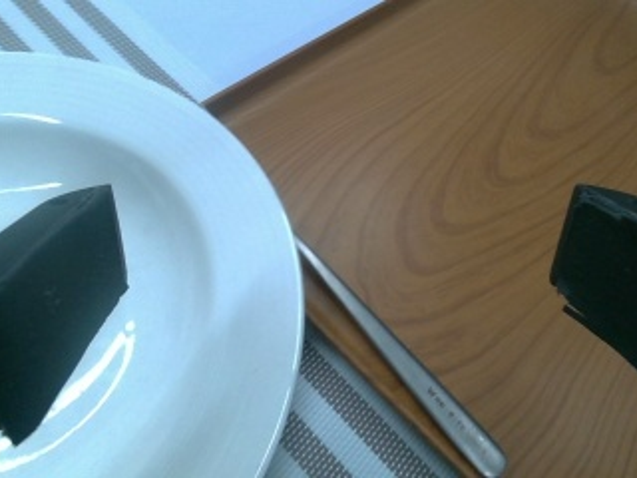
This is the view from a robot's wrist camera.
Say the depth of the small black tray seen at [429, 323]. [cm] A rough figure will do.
This image doesn't seem to have a small black tray in it.
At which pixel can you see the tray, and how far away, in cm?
[486, 150], 23 centimetres
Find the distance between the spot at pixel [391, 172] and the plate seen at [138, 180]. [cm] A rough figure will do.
around 12 centimetres
